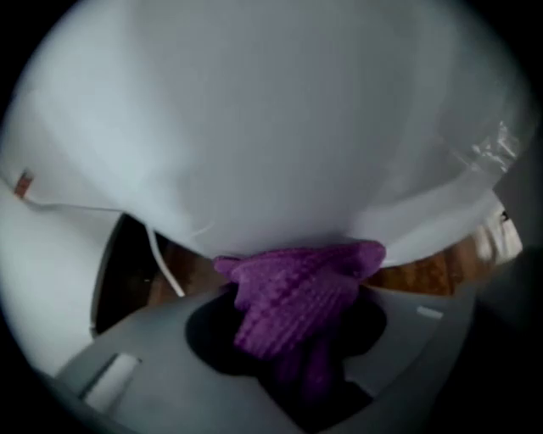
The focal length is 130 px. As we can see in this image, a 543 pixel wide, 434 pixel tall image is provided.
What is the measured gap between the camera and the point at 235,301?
7.1cm

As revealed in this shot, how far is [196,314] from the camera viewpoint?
5.1 cm

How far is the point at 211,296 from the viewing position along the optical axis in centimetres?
6.6

